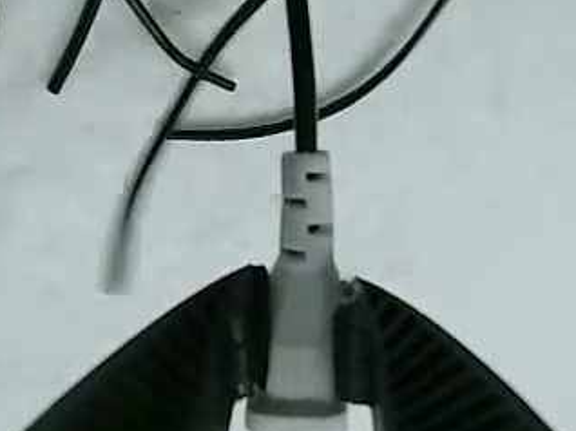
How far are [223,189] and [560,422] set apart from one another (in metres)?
0.195

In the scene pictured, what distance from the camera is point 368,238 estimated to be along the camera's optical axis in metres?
0.293

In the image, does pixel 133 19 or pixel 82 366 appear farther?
pixel 82 366

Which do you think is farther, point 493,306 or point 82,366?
point 493,306

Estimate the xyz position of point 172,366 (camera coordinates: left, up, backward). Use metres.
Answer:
(0.015, -0.020, -0.111)

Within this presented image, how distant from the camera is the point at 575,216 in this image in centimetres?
31.4

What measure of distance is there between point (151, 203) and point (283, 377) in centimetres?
14.9

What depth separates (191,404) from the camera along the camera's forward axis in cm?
10.4

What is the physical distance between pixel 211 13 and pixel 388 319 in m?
0.149

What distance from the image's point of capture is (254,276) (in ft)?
0.436

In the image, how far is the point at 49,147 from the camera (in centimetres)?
25.1

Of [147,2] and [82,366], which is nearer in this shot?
[147,2]

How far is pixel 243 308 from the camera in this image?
0.413 ft

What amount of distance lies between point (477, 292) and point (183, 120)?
0.446 feet

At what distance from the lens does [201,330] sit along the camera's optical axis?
120 mm

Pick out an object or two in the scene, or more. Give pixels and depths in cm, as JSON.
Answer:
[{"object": "white two-prong plug", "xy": [299, 346], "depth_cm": 12.8}]

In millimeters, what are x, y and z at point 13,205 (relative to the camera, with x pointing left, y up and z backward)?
(83, 3, -256)

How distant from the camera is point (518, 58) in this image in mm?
278
